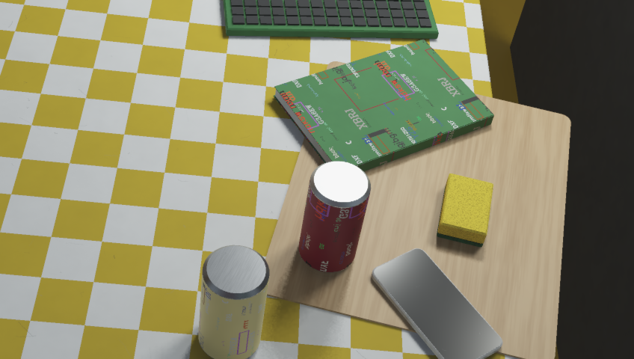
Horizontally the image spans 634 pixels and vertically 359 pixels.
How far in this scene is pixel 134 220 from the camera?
1.196 m

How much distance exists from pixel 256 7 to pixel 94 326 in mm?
558

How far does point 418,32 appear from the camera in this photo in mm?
1466

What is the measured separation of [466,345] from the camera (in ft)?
3.678

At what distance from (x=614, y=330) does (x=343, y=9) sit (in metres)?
0.754

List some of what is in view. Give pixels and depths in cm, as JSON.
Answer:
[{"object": "can", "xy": [333, 216], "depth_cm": 109.8}, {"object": "phone", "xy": [436, 307], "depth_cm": 115.0}]

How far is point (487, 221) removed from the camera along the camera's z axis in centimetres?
122.3

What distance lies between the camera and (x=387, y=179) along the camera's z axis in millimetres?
1282

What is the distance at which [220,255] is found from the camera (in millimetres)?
1024

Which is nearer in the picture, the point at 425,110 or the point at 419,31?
the point at 425,110

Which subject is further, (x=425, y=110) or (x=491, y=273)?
(x=425, y=110)

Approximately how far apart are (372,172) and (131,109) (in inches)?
12.44

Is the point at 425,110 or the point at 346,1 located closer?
the point at 425,110

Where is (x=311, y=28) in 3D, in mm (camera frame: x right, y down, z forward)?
(-8, -210, 1442)

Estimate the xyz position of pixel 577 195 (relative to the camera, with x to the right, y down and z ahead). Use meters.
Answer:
(0.514, 0.032, 2.045)

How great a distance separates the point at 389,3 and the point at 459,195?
0.377m

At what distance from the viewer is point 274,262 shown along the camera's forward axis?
1175 millimetres

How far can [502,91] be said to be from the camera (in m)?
2.580
